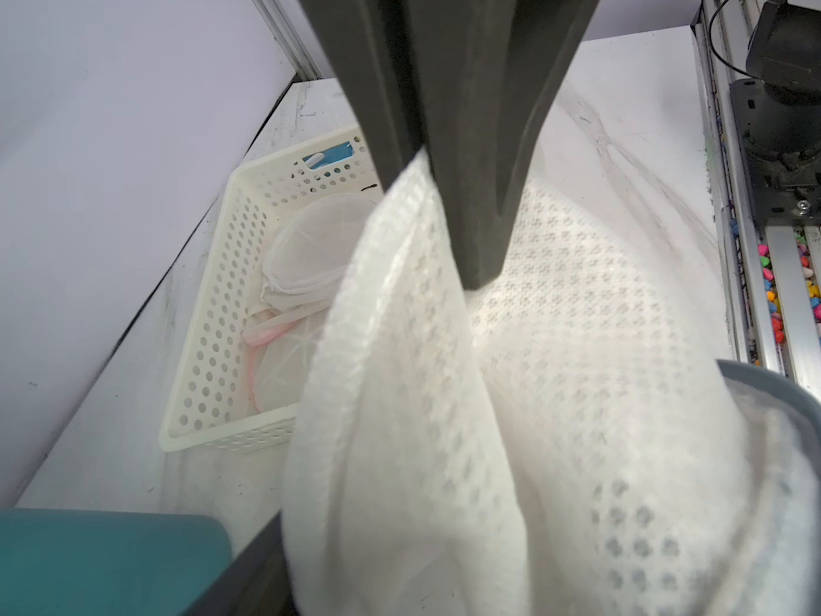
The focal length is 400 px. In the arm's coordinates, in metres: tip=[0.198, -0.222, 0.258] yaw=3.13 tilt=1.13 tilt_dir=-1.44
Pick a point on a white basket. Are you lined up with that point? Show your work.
White basket: pixel (215, 402)
Going straight down, the gripper lands at: (567, 560)
Gap right in the picture ~ -0.315 m
Gap up in the picture ~ 0.122 m
Picture right, in the arm's axes = (cos(yaw), sin(yaw)) = (cos(3.13), sin(3.13)) = (-1.000, 0.012)
Picture up, in the arm's axes = (-sin(yaw), cos(yaw)) = (-0.012, -1.000)
Move = gap right * picture right + gap up * picture up = -0.315 * (-1.000, 0.012) + 0.122 * (-0.012, -1.000) = (0.314, -0.126) m
Goal = tip + move = (0.198, -0.222) + (0.314, -0.126) = (0.512, -0.348) m
Length of the move = sqrt(0.314**2 + (-0.126)**2) = 0.338 m
Lined up (within 0.02 m)? 0.338 >= 0.02, so no
